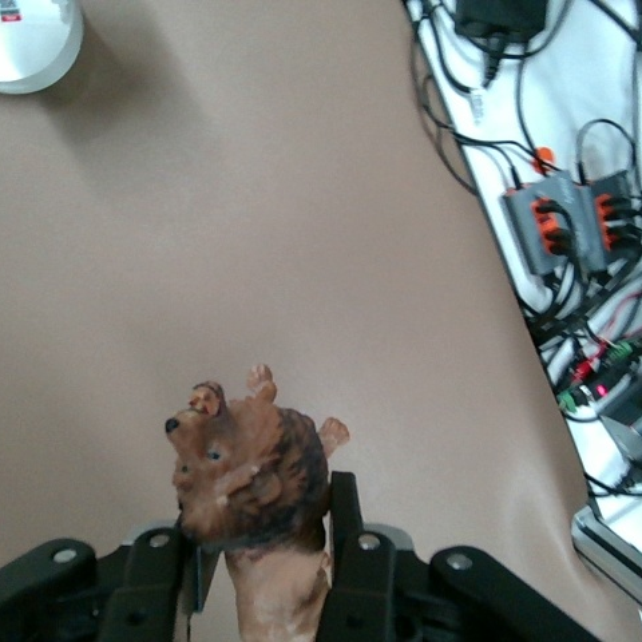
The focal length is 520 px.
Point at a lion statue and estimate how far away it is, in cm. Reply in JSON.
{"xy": [254, 484], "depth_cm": 11.0}
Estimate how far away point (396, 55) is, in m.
0.490
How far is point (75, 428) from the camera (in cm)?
48.5
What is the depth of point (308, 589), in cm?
13.3
